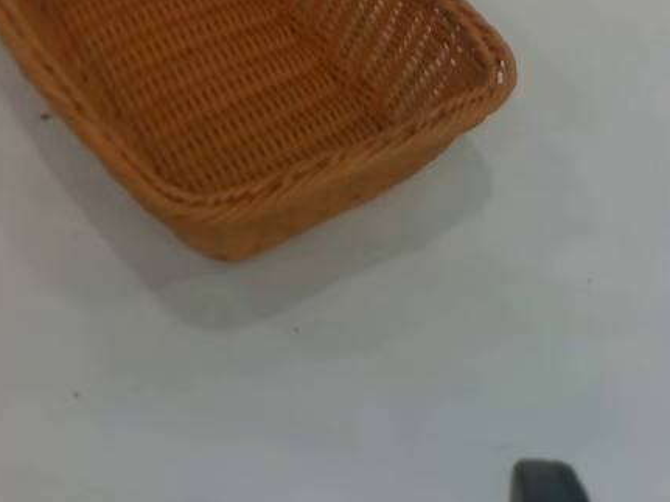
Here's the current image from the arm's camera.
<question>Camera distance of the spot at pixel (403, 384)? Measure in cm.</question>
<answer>46.7 centimetres.</answer>
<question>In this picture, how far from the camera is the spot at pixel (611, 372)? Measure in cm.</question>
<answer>48.0 centimetres.</answer>
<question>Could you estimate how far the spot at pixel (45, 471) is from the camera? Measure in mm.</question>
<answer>430 millimetres.</answer>
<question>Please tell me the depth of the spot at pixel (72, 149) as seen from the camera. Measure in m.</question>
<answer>0.529 metres.</answer>
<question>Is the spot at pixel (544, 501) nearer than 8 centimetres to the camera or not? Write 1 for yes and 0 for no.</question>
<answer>0</answer>
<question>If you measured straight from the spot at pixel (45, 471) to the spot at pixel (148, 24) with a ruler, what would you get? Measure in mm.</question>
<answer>277 millimetres.</answer>
